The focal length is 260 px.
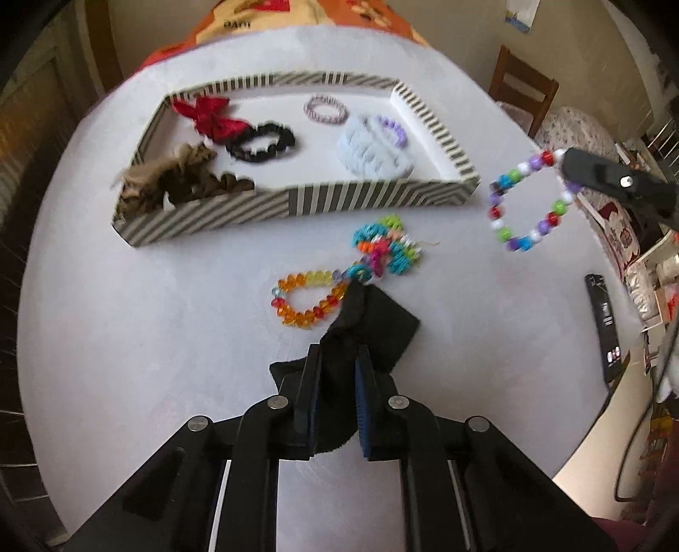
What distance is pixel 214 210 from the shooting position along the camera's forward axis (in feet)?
0.55

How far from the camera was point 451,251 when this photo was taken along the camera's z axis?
0.22 metres

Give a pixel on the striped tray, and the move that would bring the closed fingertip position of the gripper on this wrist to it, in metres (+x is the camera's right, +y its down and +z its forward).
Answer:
(360,199), offset (0.018, -0.104, 0.073)

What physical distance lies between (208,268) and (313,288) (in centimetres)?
8.1

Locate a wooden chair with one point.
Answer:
(522,89)

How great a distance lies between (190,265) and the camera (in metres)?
0.18

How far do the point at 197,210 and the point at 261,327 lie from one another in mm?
95

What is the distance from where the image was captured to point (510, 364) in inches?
7.35

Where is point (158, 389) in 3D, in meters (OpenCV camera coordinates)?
(-0.126, 0.072, 0.138)

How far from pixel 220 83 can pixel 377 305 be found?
333 millimetres

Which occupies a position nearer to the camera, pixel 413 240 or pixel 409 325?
pixel 409 325

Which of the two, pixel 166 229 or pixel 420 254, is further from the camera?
pixel 420 254

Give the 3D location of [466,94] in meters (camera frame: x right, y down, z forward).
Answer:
(0.262, -0.393, 0.386)

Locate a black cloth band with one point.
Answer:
(373, 327)

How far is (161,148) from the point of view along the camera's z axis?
21.3 cm

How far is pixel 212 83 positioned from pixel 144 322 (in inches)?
11.71

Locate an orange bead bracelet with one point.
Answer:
(305, 297)

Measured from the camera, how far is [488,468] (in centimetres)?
4.8

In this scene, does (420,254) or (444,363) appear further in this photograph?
(420,254)

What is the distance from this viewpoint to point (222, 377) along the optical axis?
15.1 centimetres

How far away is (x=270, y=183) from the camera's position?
215mm

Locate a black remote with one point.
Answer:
(604,327)
